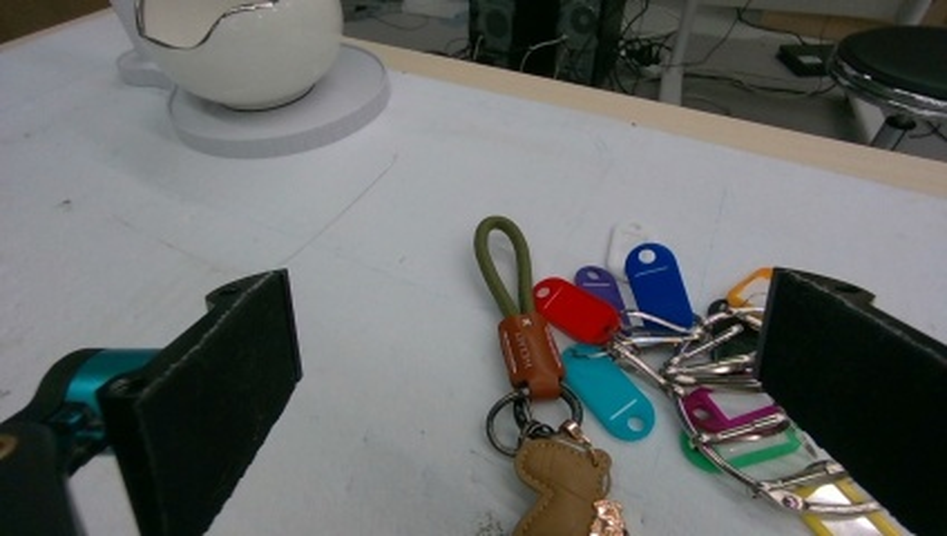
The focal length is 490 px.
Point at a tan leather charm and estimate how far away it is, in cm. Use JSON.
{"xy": [563, 467], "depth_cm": 17.3}
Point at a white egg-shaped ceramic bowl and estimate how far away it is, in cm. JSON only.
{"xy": [244, 52], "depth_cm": 29.7}
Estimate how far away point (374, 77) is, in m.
0.386
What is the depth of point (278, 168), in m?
0.325
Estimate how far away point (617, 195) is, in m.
0.295
